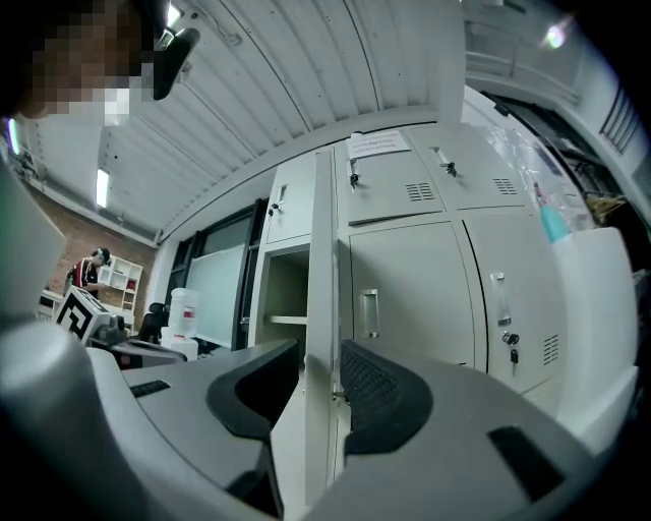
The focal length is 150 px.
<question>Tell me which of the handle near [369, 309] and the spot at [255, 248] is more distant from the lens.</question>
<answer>The spot at [255, 248]</answer>
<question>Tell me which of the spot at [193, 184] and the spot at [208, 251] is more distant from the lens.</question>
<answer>The spot at [208, 251]</answer>
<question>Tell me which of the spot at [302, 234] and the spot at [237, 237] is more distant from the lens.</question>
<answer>The spot at [237, 237]</answer>
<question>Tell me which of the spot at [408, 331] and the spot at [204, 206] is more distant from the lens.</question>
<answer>The spot at [204, 206]</answer>
